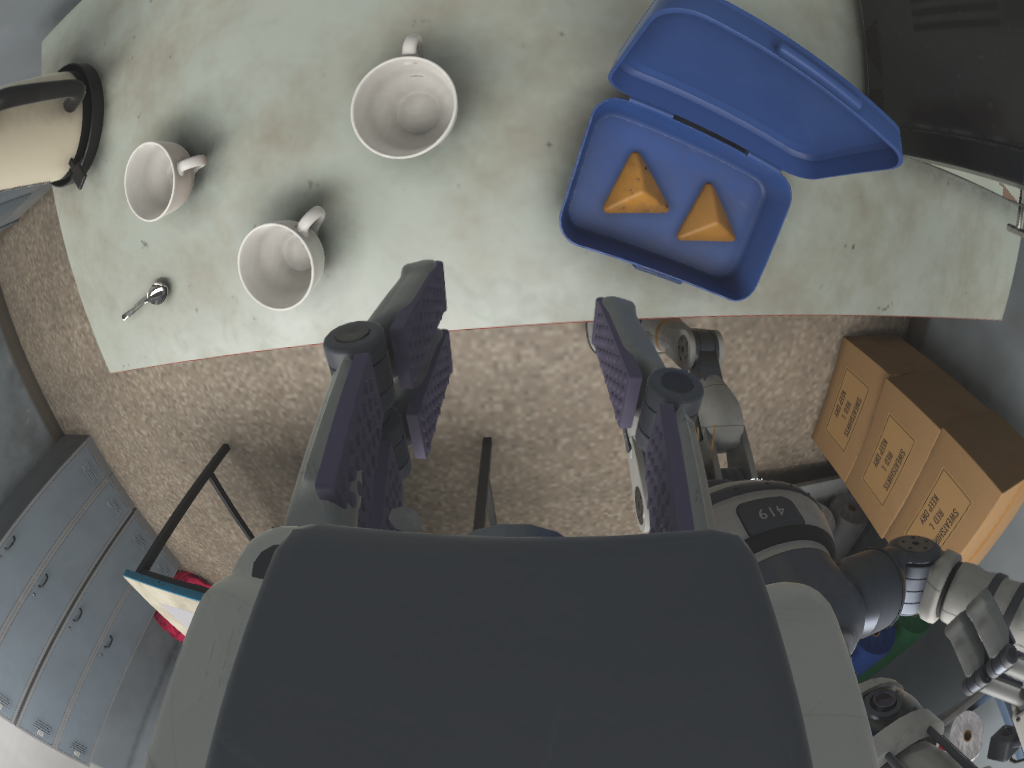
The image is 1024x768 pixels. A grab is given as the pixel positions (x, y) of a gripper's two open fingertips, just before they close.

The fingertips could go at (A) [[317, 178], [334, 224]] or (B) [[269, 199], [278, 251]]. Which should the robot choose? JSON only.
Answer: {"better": "B", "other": "off_balance"}

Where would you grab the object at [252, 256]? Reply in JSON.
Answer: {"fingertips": [[302, 211], [320, 297]]}

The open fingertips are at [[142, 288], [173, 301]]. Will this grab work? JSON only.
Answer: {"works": false, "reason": "slips"}

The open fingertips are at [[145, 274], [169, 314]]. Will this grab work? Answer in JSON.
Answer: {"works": true}

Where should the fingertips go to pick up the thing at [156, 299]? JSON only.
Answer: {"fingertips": [[148, 281], [168, 308]]}

